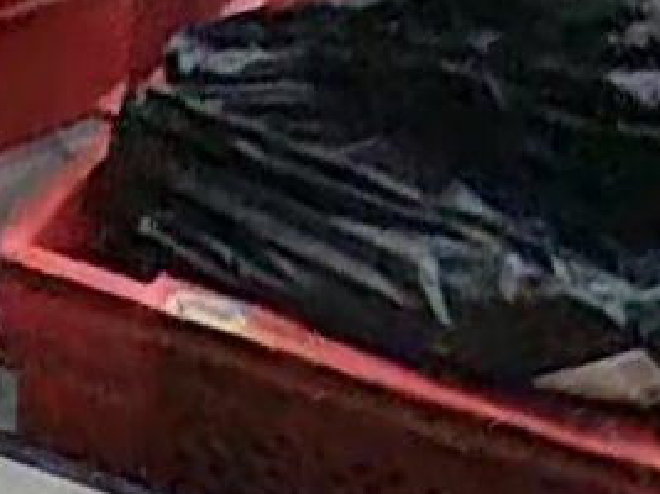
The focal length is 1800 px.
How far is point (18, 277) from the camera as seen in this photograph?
2.832ft

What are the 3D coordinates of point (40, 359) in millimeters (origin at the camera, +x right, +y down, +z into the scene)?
(-141, 55, 872)

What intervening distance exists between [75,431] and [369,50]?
24.6 cm

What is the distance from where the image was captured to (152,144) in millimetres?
914

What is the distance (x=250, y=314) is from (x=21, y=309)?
0.365ft

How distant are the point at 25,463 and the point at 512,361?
9.93 inches

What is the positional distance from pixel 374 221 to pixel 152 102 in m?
0.135

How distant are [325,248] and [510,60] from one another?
5.53 inches

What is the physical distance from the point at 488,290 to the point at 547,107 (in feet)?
0.344

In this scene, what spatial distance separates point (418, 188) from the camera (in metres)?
0.880

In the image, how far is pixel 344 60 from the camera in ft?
3.090

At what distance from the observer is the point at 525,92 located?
2.934 feet

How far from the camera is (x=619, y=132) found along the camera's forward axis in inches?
34.40

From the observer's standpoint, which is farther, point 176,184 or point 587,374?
point 176,184

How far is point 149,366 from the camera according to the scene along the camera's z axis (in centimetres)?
88.4

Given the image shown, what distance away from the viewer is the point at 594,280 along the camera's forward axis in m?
0.831

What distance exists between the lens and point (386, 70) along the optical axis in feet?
3.052

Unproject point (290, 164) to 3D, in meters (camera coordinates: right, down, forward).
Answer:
(-0.020, -0.041, 0.898)

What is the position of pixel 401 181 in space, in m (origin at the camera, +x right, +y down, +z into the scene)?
(0.034, -0.031, 0.885)
